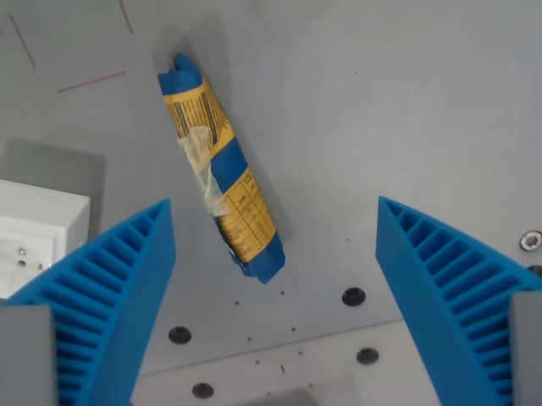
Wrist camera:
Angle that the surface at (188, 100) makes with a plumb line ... 88 deg
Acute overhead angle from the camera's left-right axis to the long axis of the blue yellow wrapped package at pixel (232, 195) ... 70 deg
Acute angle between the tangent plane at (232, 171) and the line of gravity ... 40 deg
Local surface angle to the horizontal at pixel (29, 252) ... 21 deg
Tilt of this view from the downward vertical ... 25 deg
